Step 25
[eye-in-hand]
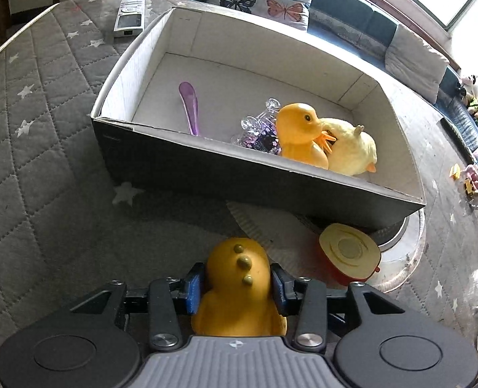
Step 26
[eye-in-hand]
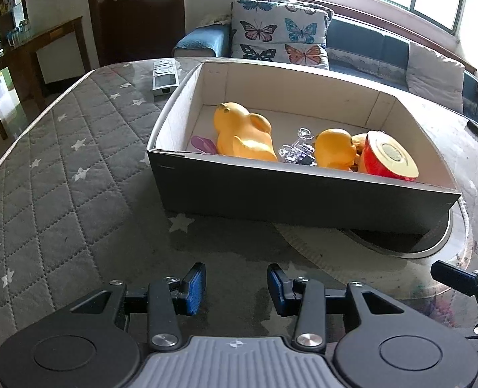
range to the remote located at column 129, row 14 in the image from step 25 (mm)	286
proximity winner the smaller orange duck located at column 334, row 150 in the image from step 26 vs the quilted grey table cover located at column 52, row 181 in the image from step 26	smaller orange duck
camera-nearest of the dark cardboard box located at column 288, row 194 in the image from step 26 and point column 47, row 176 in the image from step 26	dark cardboard box located at column 288, row 194 in the image from step 26
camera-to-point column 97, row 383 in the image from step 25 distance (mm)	38
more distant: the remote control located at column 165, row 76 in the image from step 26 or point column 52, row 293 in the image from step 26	remote control located at column 165, row 76 in the image from step 26
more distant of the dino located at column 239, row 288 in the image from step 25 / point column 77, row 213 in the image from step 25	point column 77, row 213 in the image from step 25
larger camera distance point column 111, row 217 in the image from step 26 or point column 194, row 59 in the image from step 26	point column 194, row 59 in the image from step 26
